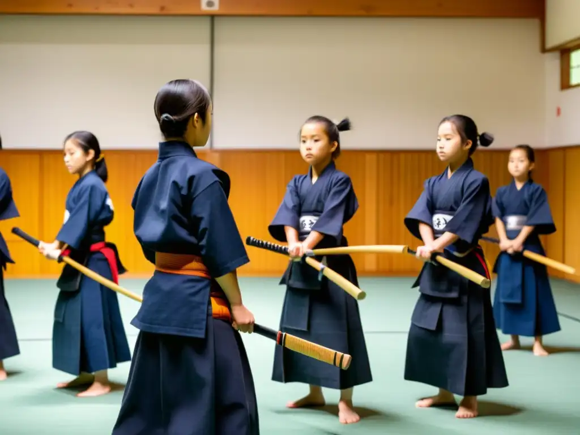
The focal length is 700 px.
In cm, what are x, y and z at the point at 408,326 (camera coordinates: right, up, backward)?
(94, -87, -554)

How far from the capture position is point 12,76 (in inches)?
330

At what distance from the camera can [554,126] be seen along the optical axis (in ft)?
27.8

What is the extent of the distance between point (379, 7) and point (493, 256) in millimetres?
3357

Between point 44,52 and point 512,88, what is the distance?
5740 mm

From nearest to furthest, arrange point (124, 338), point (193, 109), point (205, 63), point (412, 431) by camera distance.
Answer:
1. point (193, 109)
2. point (412, 431)
3. point (124, 338)
4. point (205, 63)

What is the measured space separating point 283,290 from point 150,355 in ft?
17.1

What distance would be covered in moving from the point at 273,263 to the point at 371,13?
323 centimetres

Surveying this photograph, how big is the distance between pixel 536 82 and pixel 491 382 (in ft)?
20.5

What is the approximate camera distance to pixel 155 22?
8.44 metres

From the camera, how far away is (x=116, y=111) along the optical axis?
8.45 meters

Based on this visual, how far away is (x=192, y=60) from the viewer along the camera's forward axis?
27.8 feet

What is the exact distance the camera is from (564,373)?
4125 millimetres

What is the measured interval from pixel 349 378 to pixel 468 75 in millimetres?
6221

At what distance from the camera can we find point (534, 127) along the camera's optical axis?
868 cm

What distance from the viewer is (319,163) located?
136 inches

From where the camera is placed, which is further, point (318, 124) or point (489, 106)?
point (489, 106)

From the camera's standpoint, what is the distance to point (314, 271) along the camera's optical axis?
132 inches

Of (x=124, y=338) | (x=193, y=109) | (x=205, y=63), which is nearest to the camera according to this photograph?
(x=193, y=109)

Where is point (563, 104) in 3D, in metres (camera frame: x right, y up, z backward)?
(3.24, 1.34, -8.23)

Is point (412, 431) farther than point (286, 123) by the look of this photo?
No

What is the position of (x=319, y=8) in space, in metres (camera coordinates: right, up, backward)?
(0.35, 2.50, -8.34)

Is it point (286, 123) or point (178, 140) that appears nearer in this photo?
point (178, 140)
